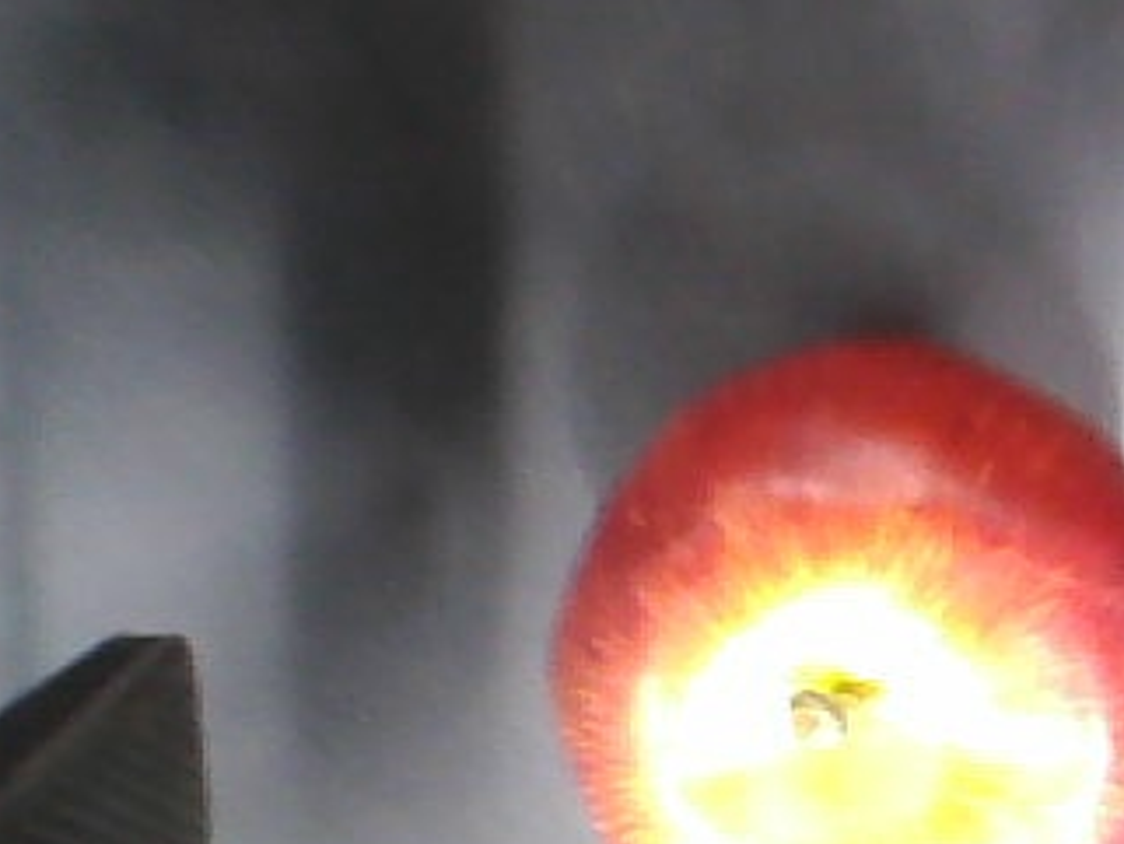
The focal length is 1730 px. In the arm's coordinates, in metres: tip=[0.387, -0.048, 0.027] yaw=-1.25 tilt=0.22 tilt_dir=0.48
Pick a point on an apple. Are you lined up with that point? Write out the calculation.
Apple: at (880, 674)
Where the gripper would land: (831, 572)
Error right in the picture ≈ 0.005 m
Error up in the picture ≈ -0.009 m
Picture right, in the arm's axes = (cos(yaw), sin(yaw)) = (cos(-1.25), sin(-1.25)) = (0.315, -0.949)
Picture up, in the arm's axes = (-sin(yaw), cos(yaw)) = (0.949, 0.315)
Move = error right · picture right + error up · picture up = 0.005 · (0.315, -0.949) + (-0.009) · (0.949, 0.315) = (-0.007, -0.008) m
New position = tip + move = (0.387, -0.048) + (-0.007, -0.008) = (0.380, -0.056) m
Length of the move = √((-0.007)² + (-0.008)²) = 0.011 m
Lined up (within 0.02 m)? 0.011 < 0.02, so yes
